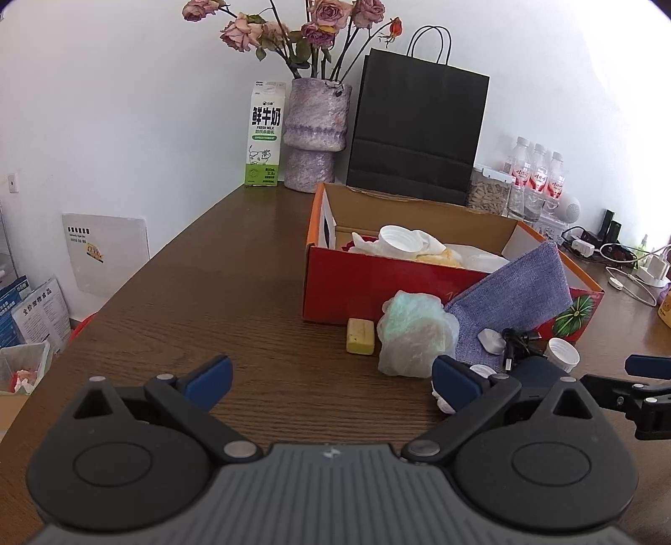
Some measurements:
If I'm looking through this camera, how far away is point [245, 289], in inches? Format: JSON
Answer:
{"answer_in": 11.8}
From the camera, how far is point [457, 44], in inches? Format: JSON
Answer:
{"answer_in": 20.9}
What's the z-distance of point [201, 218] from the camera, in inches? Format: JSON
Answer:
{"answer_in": 17.6}
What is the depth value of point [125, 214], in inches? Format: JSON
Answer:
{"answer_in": 31.2}
